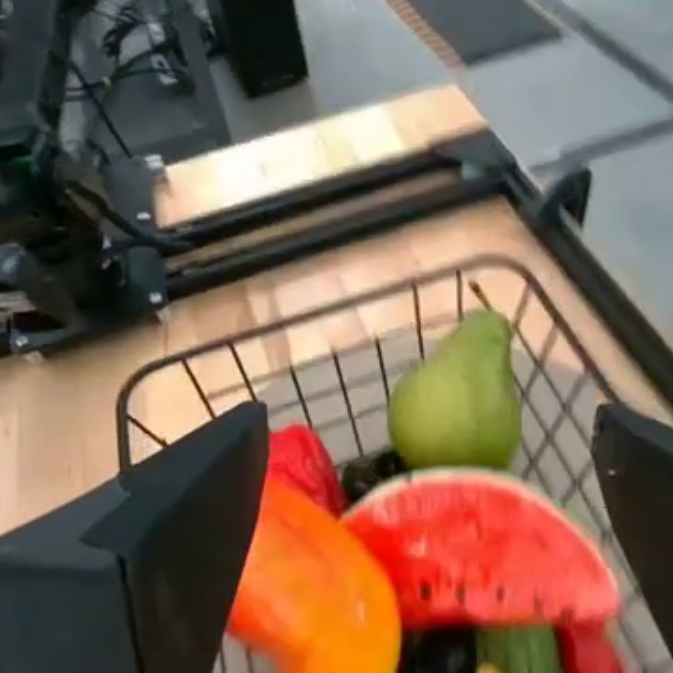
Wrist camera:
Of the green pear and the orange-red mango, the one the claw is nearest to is the orange-red mango.
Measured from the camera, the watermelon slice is 25.7 centimeters away.
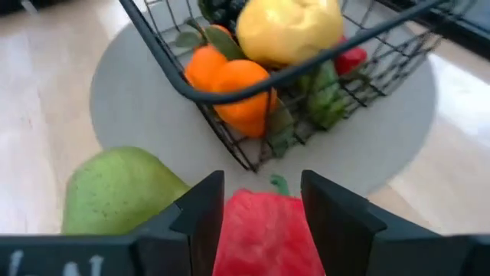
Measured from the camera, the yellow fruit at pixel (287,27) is 16.6 centimeters away.
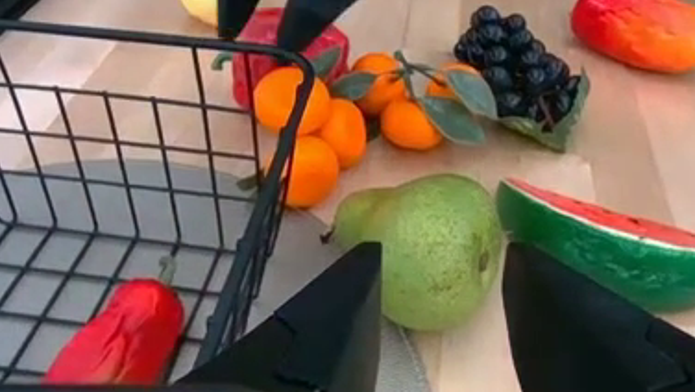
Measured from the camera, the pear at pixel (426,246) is 27.9 centimeters away.
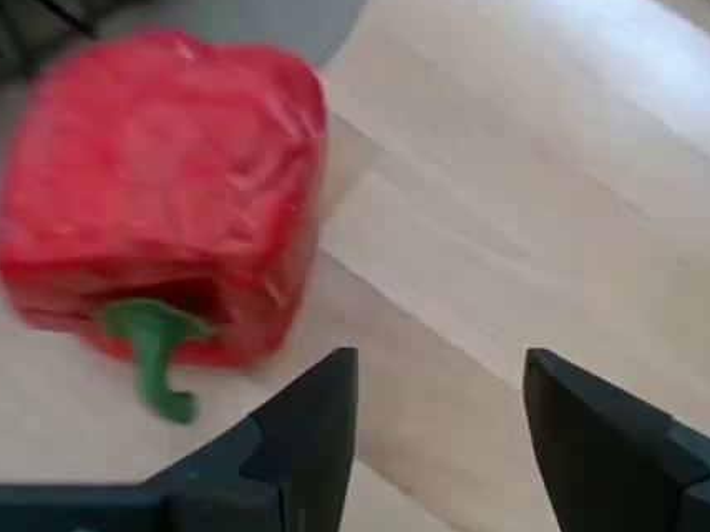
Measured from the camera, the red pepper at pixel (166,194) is 10.3 centimeters away.
